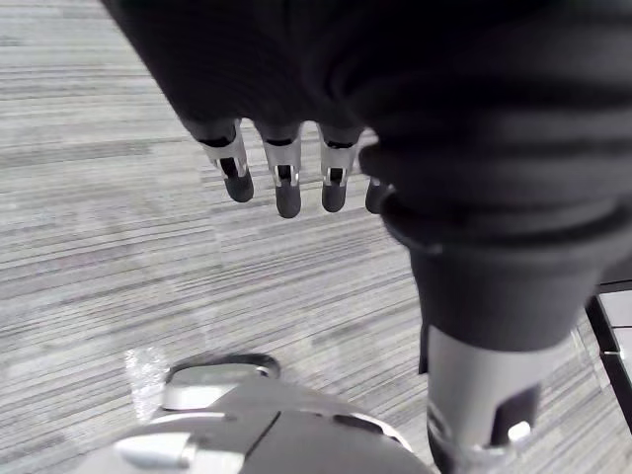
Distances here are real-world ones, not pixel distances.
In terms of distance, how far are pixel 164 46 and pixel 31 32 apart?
69.8 centimetres

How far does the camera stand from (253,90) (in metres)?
0.085

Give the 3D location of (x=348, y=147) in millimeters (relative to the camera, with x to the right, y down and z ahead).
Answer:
(12, -48, 144)

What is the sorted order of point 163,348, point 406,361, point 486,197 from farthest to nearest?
point 406,361 > point 163,348 > point 486,197

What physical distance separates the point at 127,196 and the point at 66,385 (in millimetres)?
289

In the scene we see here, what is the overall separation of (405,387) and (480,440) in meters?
0.569

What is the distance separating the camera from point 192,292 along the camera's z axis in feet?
1.615

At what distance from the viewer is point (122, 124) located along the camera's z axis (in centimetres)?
51.7

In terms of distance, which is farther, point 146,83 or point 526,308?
point 146,83

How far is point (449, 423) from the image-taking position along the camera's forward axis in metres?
0.088

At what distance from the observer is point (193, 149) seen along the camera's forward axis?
0.549m

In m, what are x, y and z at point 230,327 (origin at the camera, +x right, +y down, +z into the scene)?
(-0.156, 0.134, 0.498)

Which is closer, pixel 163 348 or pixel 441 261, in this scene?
pixel 441 261

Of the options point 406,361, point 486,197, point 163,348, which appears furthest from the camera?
point 406,361

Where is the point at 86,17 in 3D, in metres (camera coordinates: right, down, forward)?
(-0.430, -0.416, 0.533)

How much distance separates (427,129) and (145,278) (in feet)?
1.702

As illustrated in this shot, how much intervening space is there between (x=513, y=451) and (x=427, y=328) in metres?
0.042

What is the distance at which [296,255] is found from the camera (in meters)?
0.577

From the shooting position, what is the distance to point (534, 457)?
66.7 cm

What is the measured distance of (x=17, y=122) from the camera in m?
0.463

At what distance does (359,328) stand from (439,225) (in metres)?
0.546

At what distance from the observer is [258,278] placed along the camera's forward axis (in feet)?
1.763

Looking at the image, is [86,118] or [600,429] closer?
[86,118]
